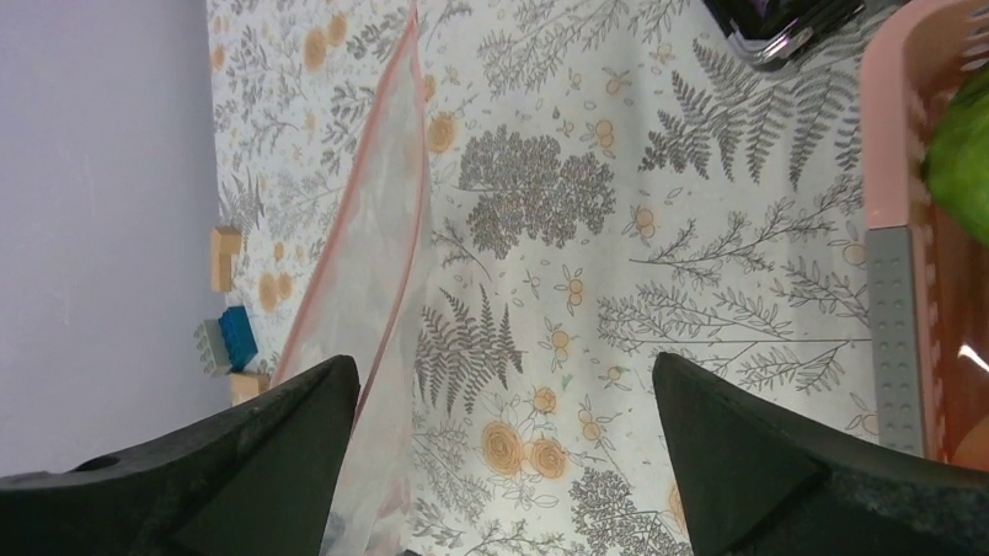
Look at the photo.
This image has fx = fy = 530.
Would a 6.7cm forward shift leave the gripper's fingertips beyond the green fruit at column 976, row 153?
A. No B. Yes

B

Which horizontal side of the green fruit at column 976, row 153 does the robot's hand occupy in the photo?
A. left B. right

A

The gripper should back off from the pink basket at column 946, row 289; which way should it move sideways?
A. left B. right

A

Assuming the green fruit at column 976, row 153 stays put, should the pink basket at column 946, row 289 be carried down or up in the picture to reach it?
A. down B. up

B

